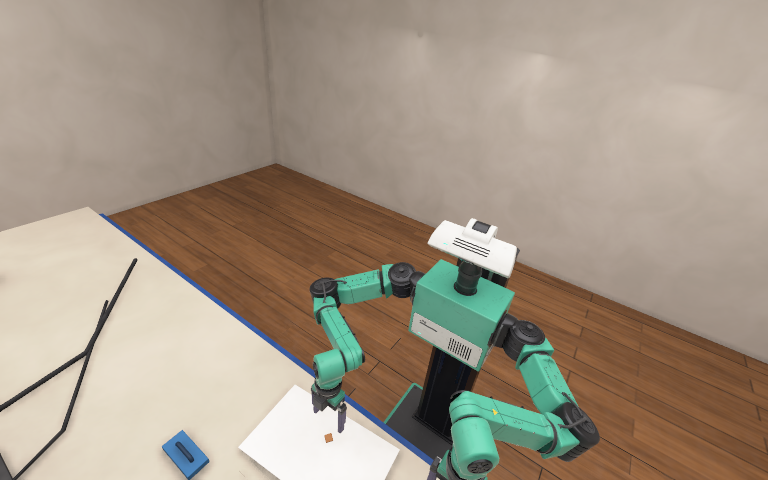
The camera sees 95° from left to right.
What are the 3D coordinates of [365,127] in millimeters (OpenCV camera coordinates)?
(-191, -1162, 3620)

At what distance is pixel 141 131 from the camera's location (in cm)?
325.6

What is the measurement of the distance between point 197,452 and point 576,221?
9.342ft

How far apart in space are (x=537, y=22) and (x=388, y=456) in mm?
2755

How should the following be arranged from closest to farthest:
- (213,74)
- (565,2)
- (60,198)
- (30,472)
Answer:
1. (30,472)
2. (565,2)
3. (60,198)
4. (213,74)

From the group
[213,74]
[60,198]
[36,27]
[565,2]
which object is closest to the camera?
[565,2]

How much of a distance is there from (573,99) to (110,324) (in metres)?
2.952

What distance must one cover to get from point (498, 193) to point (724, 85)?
1.508 meters

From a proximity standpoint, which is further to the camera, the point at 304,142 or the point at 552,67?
the point at 304,142

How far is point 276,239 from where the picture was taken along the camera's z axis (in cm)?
320.6

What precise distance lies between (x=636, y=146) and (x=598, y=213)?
0.533 metres

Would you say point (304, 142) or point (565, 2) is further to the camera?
point (304, 142)

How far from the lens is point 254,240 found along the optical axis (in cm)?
316.3

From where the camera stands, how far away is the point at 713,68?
202.4 cm

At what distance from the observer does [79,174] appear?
299.5 centimetres

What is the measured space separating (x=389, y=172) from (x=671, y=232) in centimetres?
240.0

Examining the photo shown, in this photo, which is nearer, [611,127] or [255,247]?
[611,127]

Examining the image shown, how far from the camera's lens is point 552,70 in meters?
2.480

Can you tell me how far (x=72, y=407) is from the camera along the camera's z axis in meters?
1.058

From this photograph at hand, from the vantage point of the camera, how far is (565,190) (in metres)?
2.752

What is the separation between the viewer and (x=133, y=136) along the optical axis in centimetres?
321.9

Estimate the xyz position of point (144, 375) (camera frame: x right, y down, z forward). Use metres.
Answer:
(-0.802, 0.454, 1.172)

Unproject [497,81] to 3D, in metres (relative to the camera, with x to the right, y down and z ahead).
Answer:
(0.880, -1.229, 2.716)
